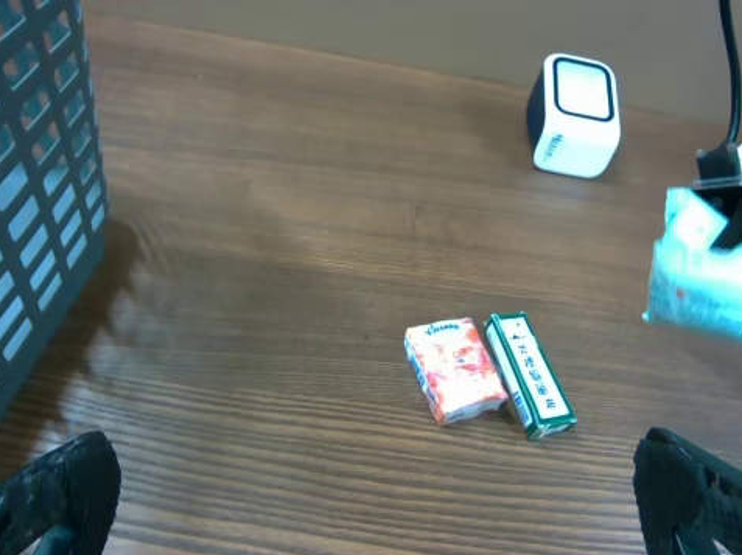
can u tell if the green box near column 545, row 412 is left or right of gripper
For alignment with the green box near column 545, row 412, the direction of travel is right.
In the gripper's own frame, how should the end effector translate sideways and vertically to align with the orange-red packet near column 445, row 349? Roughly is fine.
To line the gripper up with the orange-red packet near column 445, row 349 in its own frame, it should move 49 mm right and 135 mm down.
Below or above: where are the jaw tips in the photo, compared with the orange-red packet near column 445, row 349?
In the photo, the jaw tips are below the orange-red packet near column 445, row 349.
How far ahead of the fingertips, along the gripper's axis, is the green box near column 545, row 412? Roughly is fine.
The approach-axis offset between the TCP and the green box near column 545, row 412 is 206 mm.
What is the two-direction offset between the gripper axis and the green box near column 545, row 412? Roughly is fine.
To center the green box near column 545, row 412 on the tool axis, the gripper moves 117 mm right and 166 mm down.
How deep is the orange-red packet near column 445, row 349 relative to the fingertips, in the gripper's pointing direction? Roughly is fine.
Counting only the direction the gripper points, the orange-red packet near column 445, row 349 is ahead of the jaw tips by 240 mm.
